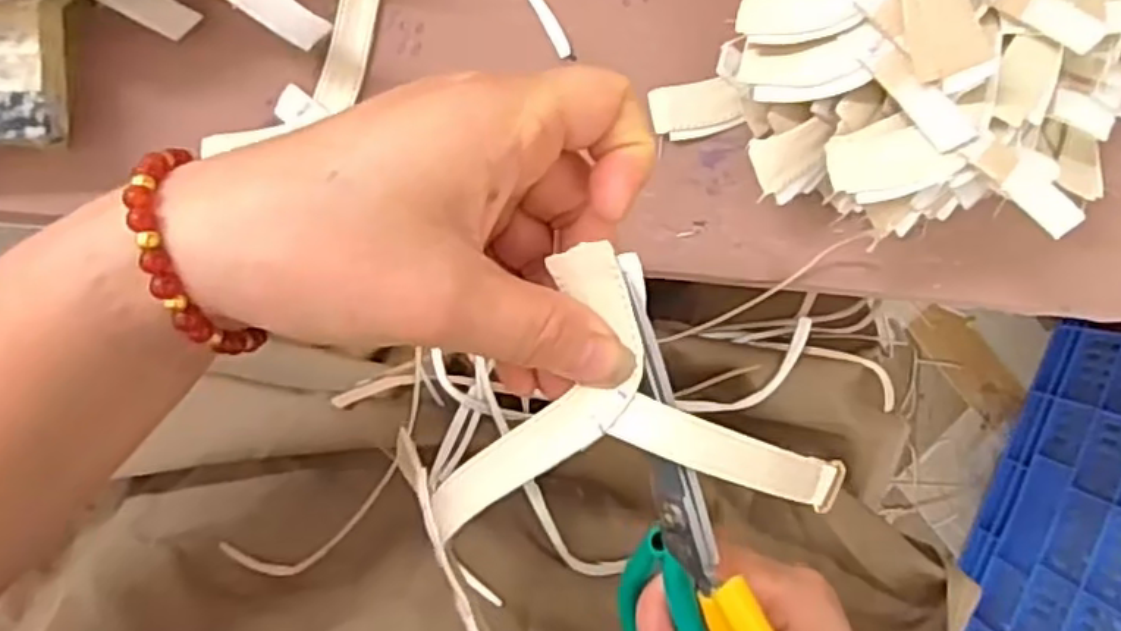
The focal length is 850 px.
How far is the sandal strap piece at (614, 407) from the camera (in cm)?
24.6
